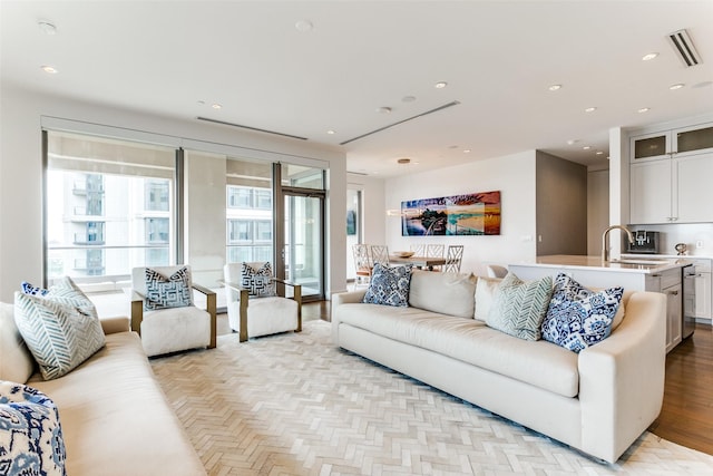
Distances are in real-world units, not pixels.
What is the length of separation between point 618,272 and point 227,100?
452 cm

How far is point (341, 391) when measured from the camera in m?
2.67

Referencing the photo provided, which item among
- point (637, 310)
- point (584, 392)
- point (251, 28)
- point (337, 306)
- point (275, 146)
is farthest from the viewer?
point (275, 146)

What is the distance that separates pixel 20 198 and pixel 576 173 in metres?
9.44

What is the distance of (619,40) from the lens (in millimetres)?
2836

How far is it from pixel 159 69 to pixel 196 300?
3067 mm

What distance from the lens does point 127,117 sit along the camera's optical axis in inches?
177

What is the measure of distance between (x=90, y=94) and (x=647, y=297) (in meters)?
5.63

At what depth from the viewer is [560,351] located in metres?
2.04

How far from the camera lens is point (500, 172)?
23.0 feet

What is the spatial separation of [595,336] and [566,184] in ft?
20.7

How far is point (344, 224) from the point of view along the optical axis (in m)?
6.67

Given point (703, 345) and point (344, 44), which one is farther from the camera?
point (703, 345)

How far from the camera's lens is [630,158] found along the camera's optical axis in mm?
5391

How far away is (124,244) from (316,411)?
153 inches

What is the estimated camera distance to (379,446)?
77.8 inches

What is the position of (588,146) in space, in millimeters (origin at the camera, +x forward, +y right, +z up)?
(6246, 4229, 1663)

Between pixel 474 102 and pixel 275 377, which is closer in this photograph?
pixel 275 377

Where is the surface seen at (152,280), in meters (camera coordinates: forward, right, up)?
(3.68, -2.20, -0.45)

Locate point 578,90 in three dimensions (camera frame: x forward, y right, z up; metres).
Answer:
(3.84, 2.49, 1.65)

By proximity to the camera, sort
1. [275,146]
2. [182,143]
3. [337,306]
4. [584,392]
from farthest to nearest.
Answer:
[275,146], [182,143], [337,306], [584,392]

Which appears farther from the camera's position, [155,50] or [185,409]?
[155,50]

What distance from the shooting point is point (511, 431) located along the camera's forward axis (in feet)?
6.96
